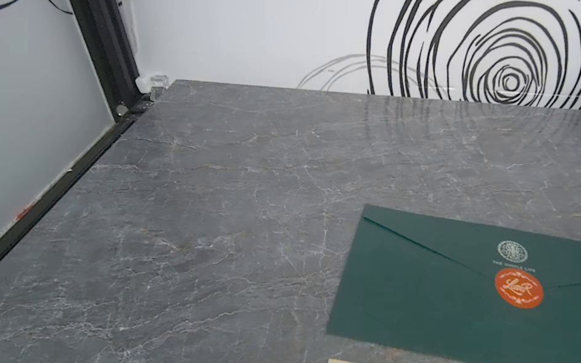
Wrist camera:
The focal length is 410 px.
The estimated depth of the surface at 271,123 from the camera is 402 millimetres.
The distance of the surface at 507,74 from the bench near 177,235 is about 352 millimetres.
Measured from the camera, the closer of the bench near 177,235 and the surface at 507,74 is the bench near 177,235.
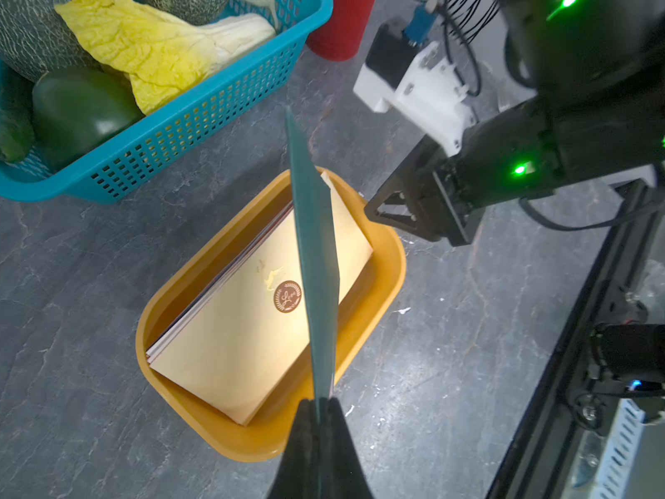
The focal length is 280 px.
The estimated depth of the cream envelope near 240,337 from the camera is 245 millimetres.
The distance of the cream envelope near 240,337 from the surface at 456,451 is about 275 millimetres.
Measured from the camera, the closer of the surface at 446,201 and the surface at 153,217 is the surface at 446,201.
